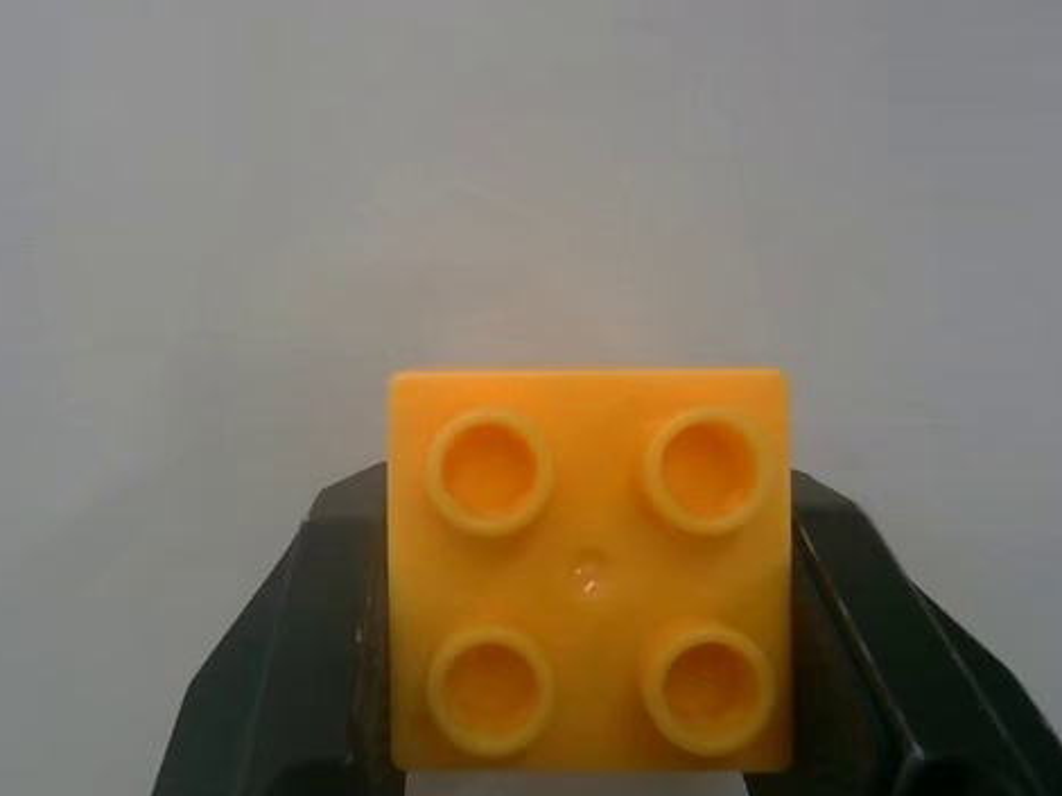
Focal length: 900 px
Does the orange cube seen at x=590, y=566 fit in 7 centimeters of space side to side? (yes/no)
Yes
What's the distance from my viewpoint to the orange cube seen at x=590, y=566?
About 2.9 inches
